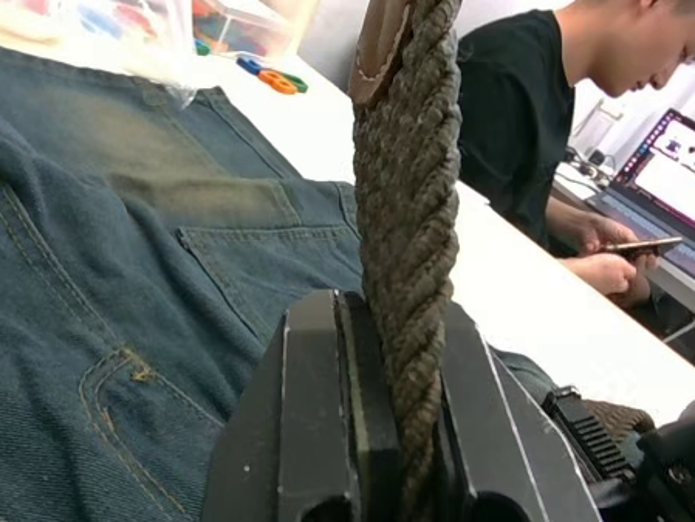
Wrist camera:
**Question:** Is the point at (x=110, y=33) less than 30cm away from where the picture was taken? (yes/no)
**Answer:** no

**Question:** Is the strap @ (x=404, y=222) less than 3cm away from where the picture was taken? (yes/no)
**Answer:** no

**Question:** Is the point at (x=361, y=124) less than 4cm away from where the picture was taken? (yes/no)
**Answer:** no

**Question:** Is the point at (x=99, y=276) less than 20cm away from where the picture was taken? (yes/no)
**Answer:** no

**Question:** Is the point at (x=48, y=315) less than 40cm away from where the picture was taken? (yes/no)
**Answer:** yes

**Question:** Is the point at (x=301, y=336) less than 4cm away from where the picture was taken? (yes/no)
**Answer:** no

